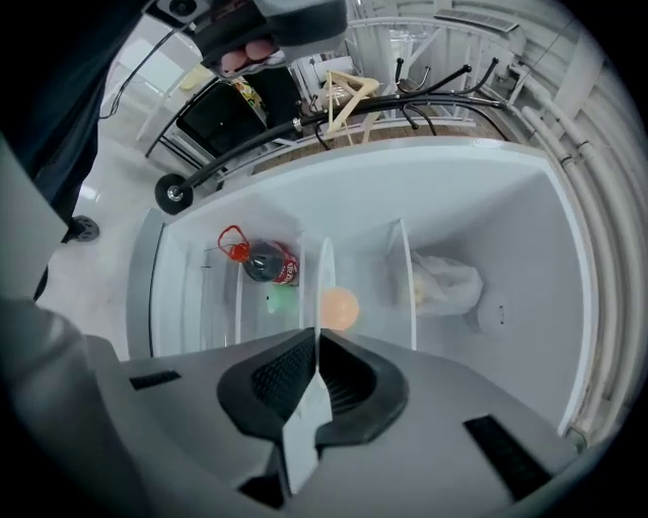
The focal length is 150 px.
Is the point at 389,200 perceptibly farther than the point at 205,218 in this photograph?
No

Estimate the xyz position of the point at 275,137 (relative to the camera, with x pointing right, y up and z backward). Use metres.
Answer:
(-0.200, 0.500, -0.516)

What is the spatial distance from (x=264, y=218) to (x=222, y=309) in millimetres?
263

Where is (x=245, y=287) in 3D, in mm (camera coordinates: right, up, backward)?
(-205, -75, -376)

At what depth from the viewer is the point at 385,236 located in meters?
0.367

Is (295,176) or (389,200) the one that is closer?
(295,176)

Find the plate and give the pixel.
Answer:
(325, 266)

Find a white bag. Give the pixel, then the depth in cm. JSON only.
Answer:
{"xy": [445, 284], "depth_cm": 31.0}

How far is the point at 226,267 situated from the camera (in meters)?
0.355

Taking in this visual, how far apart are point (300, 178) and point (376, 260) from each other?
438mm

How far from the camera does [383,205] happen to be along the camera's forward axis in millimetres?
236

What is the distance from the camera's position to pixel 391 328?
48.9cm

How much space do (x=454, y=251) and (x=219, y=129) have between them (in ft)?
4.230

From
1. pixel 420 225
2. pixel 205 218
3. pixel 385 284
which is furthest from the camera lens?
pixel 385 284

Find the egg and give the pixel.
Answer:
(340, 307)

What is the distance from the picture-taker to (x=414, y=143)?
0.460 ft

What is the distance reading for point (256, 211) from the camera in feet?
0.814

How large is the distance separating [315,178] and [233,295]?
32.9cm

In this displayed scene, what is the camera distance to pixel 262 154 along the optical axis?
98.2 cm

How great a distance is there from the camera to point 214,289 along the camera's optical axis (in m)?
0.353
